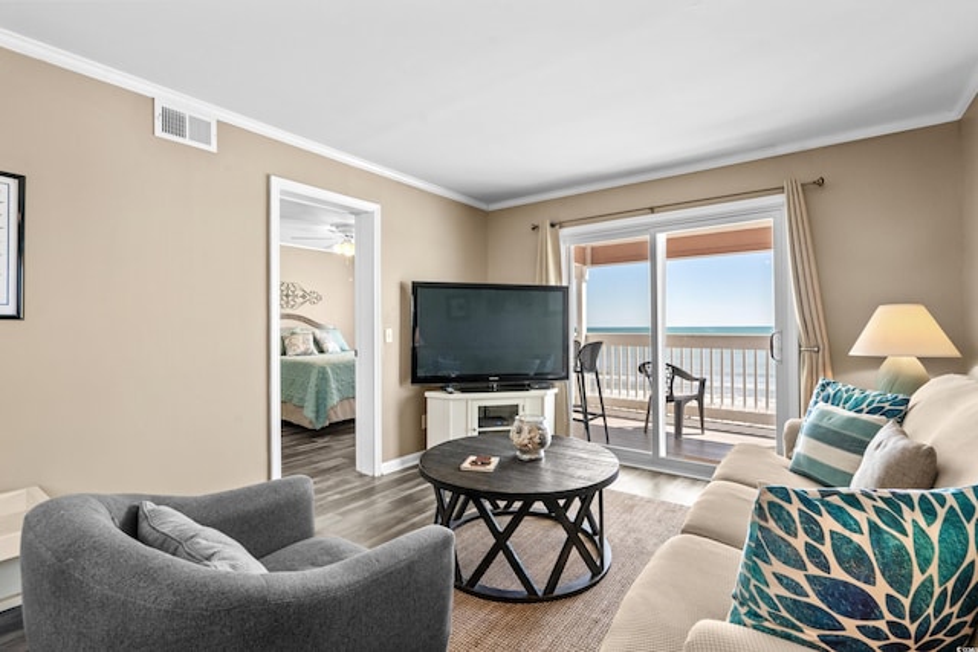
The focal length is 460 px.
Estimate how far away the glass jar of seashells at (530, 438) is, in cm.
237.5
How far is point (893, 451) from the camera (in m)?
1.404
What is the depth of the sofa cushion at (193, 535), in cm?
108.8
